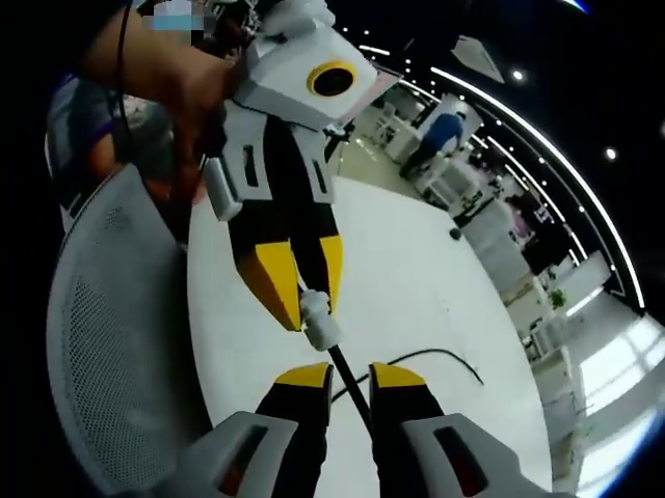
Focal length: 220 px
(1) Of the gland at pixel 318,322 and the point at 408,79, which one is farther from the camera? Return JSON.
Solution: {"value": "point at 408,79"}
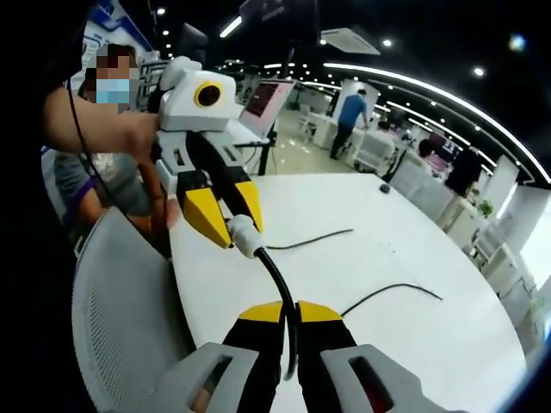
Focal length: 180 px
(2) Of the gland at pixel 243,235 and the point at 342,243, which one is farther from the camera? Return JSON.
Solution: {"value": "point at 342,243"}
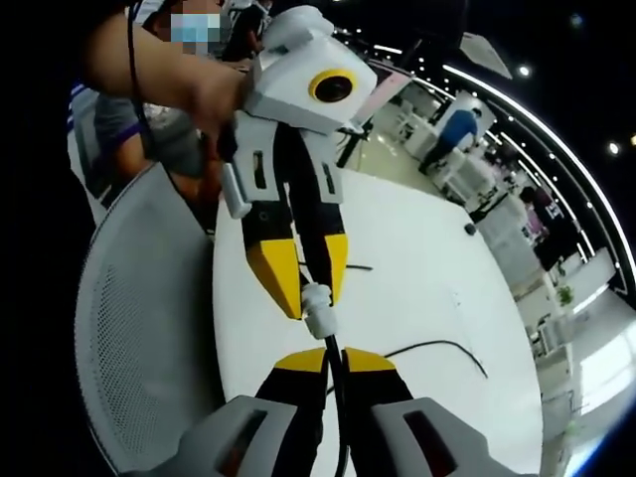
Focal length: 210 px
(3) Of the point at 297,122 and the point at 171,349, which one is farther from the camera? Return JSON.
Solution: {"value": "point at 171,349"}
